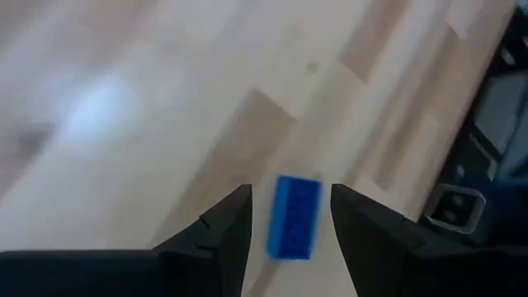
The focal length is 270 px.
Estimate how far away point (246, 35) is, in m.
0.217
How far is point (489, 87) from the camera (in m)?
0.353
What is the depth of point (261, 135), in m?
0.225
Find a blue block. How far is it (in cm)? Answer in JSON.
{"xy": [294, 216], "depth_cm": 21.3}
